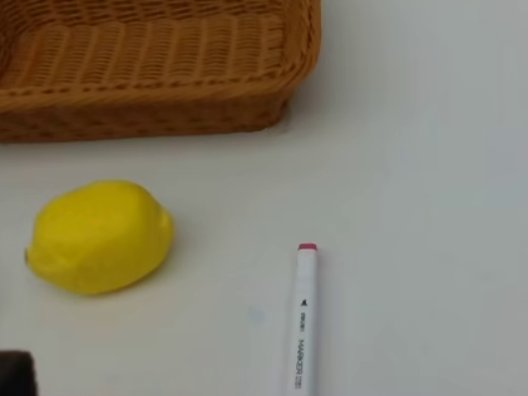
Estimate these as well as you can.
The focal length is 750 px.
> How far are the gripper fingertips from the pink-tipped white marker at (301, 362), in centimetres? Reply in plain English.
Around 29.9 cm to the pink-tipped white marker at (301, 362).
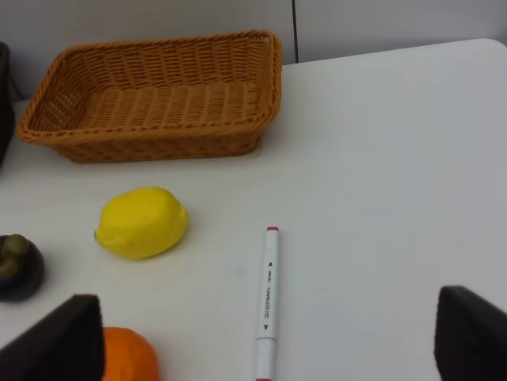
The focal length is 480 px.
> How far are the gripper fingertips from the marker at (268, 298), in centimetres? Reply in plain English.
Around 30.1 cm to the marker at (268, 298).
